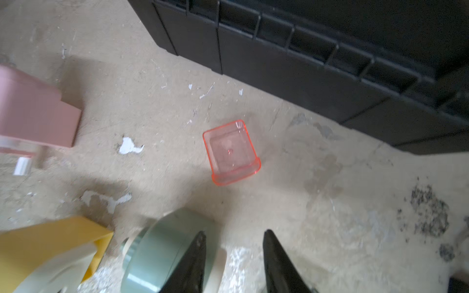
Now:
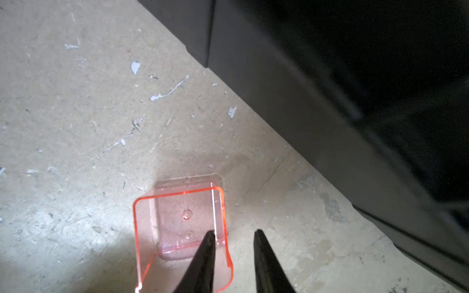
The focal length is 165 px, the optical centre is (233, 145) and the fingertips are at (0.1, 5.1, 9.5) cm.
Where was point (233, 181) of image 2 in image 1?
[251, 127]
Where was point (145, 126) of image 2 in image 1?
[199, 111]
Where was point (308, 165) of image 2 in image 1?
[297, 107]
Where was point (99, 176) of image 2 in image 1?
[182, 140]
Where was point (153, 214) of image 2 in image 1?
[212, 154]
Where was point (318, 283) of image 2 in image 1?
[337, 188]
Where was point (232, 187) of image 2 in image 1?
[252, 131]
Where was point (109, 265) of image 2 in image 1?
[194, 188]
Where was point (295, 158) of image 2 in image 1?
[286, 106]
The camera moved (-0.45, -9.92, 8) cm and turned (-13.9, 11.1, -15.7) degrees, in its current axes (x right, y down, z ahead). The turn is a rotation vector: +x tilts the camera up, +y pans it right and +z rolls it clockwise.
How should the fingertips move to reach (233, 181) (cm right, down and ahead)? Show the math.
Match in image 1: (251, 127)
Lens distortion: small
With the camera's turn undone = (251, 127) rotated by (13.9, -11.1, 15.7) degrees = (229, 87)
Parallax in y = 87 - 181 = -94 px
Pixels from centre = 87 - 145 = -58 px
Depth = (focal length * move down - pixels from centre * move ahead) / parallax = (165 * (-9.92) - (-58) * 8) / (-94) = (-1636.8 - (-464)) / (-94) = -1172.8 / (-94) = 12.5 cm
Right of the camera ~ 0.0 cm
Down from the camera ~ 2.5 cm
Offset = (right, down, depth) - fingertips = (0.0, 2.5, 12.5) - (0.1, 5.1, 9.5) = (-0.1, -2.6, 3.0) cm
Between the fingers? no
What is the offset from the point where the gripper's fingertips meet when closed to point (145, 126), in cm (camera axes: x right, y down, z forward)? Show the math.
Match in image 1: (199, 111)
Lens distortion: small
With the camera's turn undone = (199, 111) rotated by (13.9, -11.1, 15.7) degrees = (178, 49)
Parallax in y = 49 - 126 = -77 px
Pixels from centre = 49 - 145 = -96 px
Depth = (focal length * move down - pixels from centre * move ahead) / parallax = (165 * (-9.92) - (-96) * 8) / (-77) = (-1636.8 - (-768)) / (-77) = -868.8 / (-77) = 11.3 cm
Right of the camera = (x - centre x) * depth / focal length = (145 - 233) * 11.3 / 165 = -6.0 cm
Down from the camera = (y - centre y) * depth / focal length = (126 - 145) * 11.3 / 165 = -1.3 cm
Offset = (right, down, depth) - fingertips = (-6.0, -1.3, 11.3) - (0.1, 5.1, 9.5) = (-6.1, -6.4, 1.8) cm
Between the fingers? no
